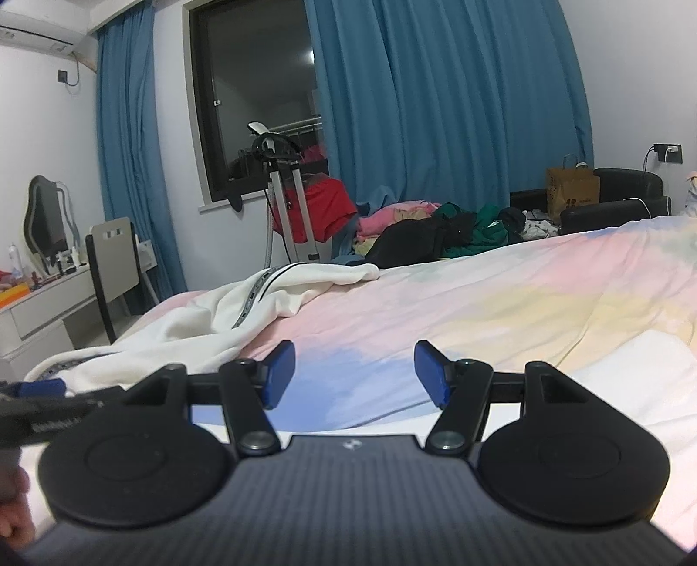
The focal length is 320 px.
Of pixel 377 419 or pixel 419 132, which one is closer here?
pixel 377 419

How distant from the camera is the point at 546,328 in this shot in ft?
1.293

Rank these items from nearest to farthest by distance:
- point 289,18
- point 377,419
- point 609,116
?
point 377,419, point 609,116, point 289,18

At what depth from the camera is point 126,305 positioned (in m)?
1.805

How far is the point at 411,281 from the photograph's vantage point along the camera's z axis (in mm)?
634

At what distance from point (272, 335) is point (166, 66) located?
226.3 centimetres

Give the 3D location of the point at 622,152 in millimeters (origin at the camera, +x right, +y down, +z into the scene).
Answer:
(1572, -723, 1325)

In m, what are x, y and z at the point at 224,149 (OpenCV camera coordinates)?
(-0.877, -0.835, 1.925)

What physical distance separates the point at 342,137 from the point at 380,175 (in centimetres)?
29.4

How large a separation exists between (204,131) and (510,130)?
1.955 m

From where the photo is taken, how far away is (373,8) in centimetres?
139.8

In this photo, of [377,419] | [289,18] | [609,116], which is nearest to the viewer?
[377,419]

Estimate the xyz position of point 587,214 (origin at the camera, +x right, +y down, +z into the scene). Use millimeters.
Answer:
(892, -233, 1003)

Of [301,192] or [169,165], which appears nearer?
[301,192]

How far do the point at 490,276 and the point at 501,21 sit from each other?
185.8 cm

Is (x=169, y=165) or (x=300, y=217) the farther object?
(x=169, y=165)

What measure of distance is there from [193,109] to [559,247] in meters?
2.202

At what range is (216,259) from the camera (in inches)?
78.62

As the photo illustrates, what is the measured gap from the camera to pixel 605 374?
0.280 meters

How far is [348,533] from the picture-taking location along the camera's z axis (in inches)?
1.47

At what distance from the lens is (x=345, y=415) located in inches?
12.92

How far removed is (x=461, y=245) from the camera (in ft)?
4.092

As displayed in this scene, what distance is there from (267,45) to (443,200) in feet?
5.078
